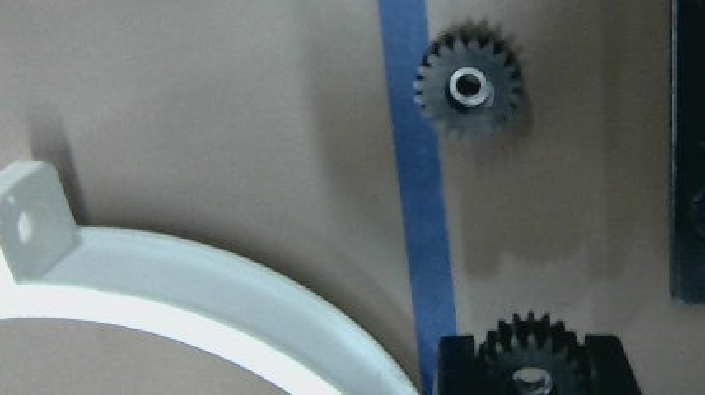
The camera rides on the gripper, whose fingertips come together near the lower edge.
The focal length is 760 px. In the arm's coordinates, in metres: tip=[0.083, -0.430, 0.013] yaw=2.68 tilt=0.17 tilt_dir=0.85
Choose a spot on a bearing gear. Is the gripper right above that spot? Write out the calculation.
Bearing gear: pixel (531, 392)
Where the gripper would land: (528, 383)
Offset right in the picture ≈ 0.000 m
Offset up in the picture ≈ 0.008 m
Picture right, in the arm's axes = (cos(yaw), sin(yaw)) = (cos(2.68), sin(2.68)) = (-0.895, 0.445)
Picture up, in the arm's axes = (-sin(yaw), cos(yaw)) = (-0.445, -0.895)
Move = offset right · picture right + offset up · picture up = 0.000 · (-0.895, 0.445) + 0.008 · (-0.445, -0.895) = (-0.004, -0.007) m
Target = tip + move = (0.083, -0.430) + (-0.004, -0.007) = (0.079, -0.437) m
Length of the move = √((-0.004)² + (-0.007)²) = 0.008 m
Lined up (within 0.02 m)? 0.008 < 0.02, so yes
